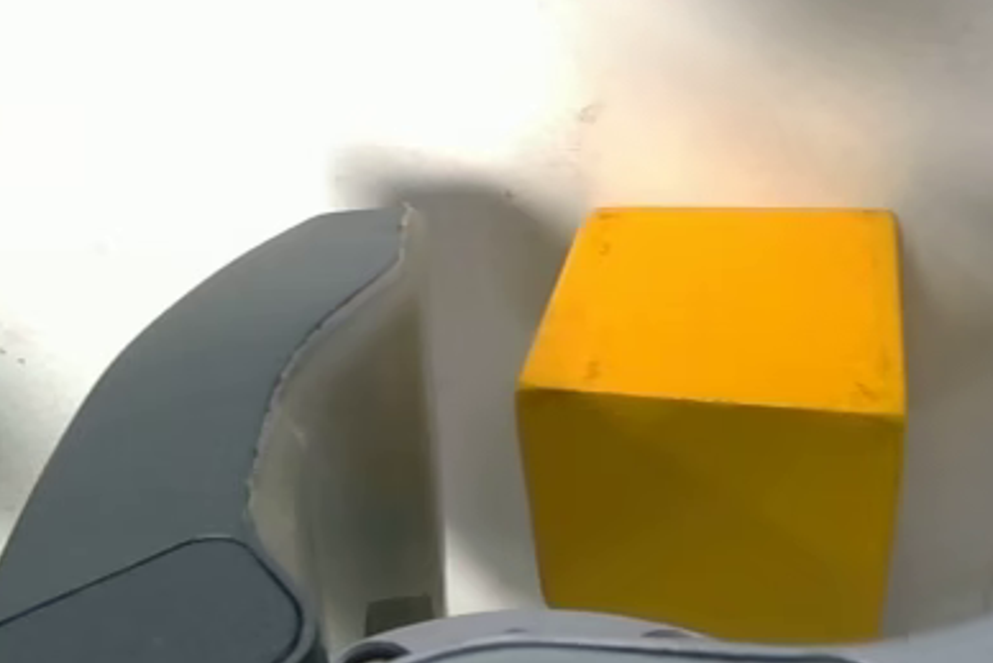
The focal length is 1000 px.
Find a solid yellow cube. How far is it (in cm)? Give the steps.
Position in the image: (710, 398)
Edge pixels: (520, 422), (901, 427)
Size in pixels = √((901 − 520)² + (427 − 422)²) = 381 px
Real size ≈ 3.9 cm
Distance from the camera = focal length × real size ÷ size in pixels = 1000 × 3.9 ÷ 381 = 10.2 cm
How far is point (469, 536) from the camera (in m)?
0.191
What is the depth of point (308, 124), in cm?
14.9
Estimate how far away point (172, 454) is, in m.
0.085
